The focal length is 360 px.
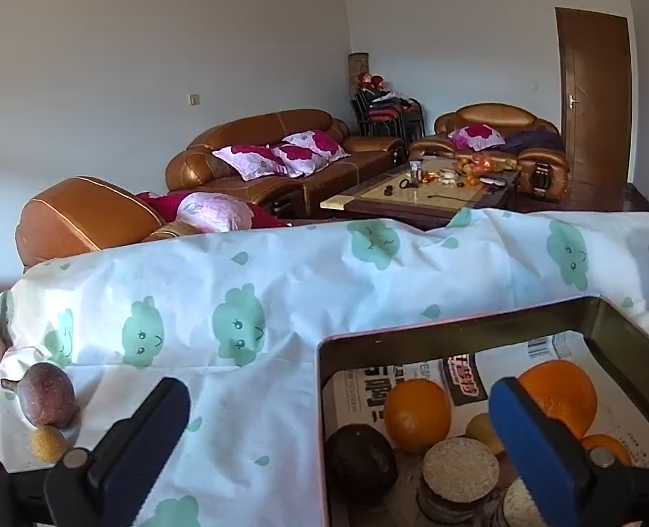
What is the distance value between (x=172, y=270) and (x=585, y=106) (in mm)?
4447

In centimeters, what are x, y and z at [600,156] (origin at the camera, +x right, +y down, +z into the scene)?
(312.9, -127.2, 312.0)

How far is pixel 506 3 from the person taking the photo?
293.7cm

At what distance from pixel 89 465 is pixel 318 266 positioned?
230 millimetres

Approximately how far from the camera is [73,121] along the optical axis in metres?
1.784

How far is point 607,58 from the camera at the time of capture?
8.516ft

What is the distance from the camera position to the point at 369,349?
208 mm

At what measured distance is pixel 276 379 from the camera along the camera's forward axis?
0.234 meters

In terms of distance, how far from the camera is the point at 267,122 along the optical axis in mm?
2930

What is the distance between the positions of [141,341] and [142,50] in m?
2.676

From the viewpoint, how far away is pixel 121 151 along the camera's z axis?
2136 millimetres

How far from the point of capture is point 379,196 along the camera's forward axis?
1.701 metres

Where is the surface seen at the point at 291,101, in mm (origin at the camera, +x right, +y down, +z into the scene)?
(-348, -1645, 3419)

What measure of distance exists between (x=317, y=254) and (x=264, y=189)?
188.1cm

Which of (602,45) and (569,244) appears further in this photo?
(602,45)

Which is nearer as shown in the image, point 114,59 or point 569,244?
point 569,244

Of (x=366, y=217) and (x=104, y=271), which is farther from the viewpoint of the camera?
(x=366, y=217)
